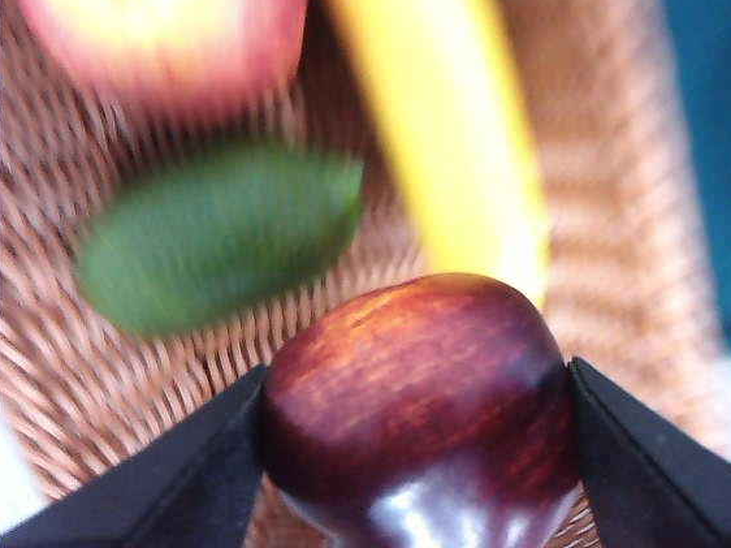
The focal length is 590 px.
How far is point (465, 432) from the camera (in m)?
0.10
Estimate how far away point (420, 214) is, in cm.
17.7
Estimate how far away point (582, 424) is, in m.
0.11
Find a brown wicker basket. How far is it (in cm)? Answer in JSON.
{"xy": [90, 392], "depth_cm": 19.3}
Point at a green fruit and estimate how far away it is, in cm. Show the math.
Position in the image: (223, 232)
Endpoints: (79, 286), (359, 183)
Size in pixels = sqrt((359 - 79)^2 + (286 - 183)^2) = 298 px
Actual size: about 8.4 cm
Depth = focal length * actual size / size in pixels = 590 * 8.4 / 298 = 16.6 cm
